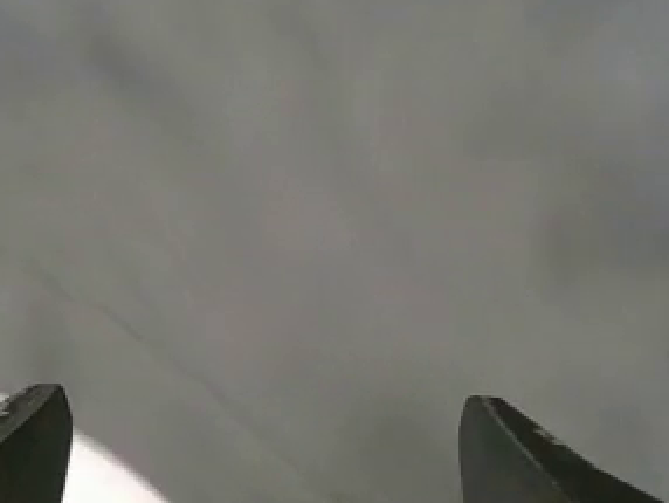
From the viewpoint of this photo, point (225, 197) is 11.5 in away.
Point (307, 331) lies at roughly 11.1 in from the camera.
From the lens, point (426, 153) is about 10.7 in away.
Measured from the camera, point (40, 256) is 12.4 in away.
